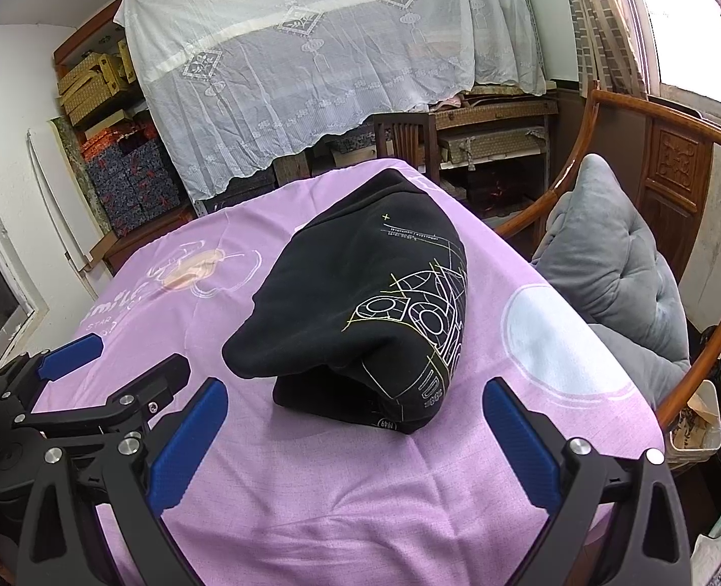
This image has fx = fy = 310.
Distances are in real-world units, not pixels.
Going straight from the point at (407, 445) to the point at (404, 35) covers 1.457 meters.
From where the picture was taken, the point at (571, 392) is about 0.202 meters away.
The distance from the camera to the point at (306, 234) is 0.335 meters.
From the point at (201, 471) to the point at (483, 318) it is 0.310 meters.
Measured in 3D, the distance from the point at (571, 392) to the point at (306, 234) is 0.305 meters.
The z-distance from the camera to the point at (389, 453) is 0.211 meters.
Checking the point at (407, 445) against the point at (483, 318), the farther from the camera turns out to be the point at (483, 318).
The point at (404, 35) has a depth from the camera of 0.984 meters.
